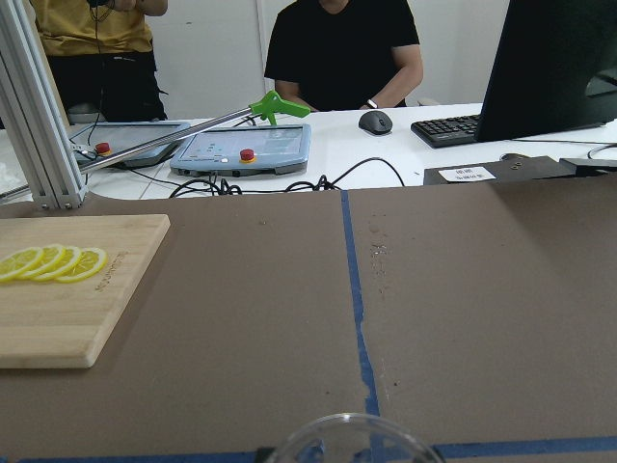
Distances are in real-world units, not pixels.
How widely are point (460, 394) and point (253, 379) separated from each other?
0.166 m

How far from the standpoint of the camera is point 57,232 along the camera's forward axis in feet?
1.811

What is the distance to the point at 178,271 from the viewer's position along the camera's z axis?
501 millimetres

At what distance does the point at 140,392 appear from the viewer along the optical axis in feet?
1.195

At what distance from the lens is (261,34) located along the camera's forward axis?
2341mm

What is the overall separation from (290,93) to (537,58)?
104.7cm

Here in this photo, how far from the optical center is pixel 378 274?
479 millimetres

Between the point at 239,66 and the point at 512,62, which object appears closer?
the point at 512,62

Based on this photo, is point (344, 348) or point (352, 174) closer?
point (344, 348)

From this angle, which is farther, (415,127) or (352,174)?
(415,127)

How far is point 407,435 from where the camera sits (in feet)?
1.036

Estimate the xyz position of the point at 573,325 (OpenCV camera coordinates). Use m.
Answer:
(0.238, 0.086, 0.403)

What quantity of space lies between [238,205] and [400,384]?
353 millimetres

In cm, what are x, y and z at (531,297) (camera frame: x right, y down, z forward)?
(21.7, 6.6, 43.6)

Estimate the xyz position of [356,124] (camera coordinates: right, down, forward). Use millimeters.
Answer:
(124, -279, 1183)

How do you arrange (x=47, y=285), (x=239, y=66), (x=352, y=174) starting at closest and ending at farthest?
1. (x=47, y=285)
2. (x=352, y=174)
3. (x=239, y=66)

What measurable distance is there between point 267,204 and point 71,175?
0.879 ft

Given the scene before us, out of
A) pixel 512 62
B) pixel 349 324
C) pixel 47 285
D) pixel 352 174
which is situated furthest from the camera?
pixel 352 174

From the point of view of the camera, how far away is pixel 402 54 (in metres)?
1.452

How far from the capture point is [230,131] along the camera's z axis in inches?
43.31

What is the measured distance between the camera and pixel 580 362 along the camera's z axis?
14.48 inches

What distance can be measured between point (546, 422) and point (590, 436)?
2.9 cm

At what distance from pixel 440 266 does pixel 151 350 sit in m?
0.304
